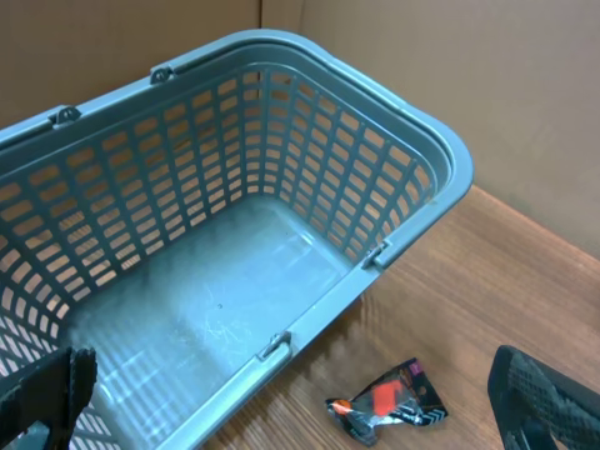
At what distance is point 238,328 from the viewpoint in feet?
1.69

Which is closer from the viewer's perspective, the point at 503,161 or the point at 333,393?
the point at 333,393

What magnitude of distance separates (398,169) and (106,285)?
0.39 m

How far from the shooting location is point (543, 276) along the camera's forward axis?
645mm

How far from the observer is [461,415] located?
1.659ft

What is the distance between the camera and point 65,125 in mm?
357

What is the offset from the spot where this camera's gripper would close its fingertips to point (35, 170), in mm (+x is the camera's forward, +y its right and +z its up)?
(265, -237, 84)

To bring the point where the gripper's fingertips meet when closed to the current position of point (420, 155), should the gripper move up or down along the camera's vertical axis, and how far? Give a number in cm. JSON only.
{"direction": "up", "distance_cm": 10.3}

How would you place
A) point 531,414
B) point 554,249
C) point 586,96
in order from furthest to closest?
1. point 554,249
2. point 586,96
3. point 531,414

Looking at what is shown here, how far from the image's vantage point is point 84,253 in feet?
1.51

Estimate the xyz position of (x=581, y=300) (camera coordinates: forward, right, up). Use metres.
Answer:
(0.626, 0.431, -0.116)

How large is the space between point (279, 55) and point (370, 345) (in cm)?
38.7

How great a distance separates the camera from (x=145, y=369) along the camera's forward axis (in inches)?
18.62

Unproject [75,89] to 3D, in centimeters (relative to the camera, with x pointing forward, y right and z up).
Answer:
(54.4, -30.8, 18.6)

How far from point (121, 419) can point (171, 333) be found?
108 mm

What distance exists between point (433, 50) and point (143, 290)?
0.58 m

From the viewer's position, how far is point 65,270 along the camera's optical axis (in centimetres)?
47.9

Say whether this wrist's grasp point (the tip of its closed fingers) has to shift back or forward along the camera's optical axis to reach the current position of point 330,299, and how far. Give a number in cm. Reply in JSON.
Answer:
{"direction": "forward", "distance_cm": 18.3}

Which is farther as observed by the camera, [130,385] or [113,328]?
[113,328]

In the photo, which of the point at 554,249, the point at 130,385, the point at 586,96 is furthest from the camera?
the point at 554,249

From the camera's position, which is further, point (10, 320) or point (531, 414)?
point (10, 320)

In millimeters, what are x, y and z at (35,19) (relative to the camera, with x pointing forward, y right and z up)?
(455, -305, 238)

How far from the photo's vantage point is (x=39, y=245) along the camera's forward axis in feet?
1.34

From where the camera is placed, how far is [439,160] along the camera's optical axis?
0.39 metres

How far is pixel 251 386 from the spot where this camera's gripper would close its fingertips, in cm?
14.7

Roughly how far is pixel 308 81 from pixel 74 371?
0.43 metres

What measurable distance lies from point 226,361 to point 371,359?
190 millimetres
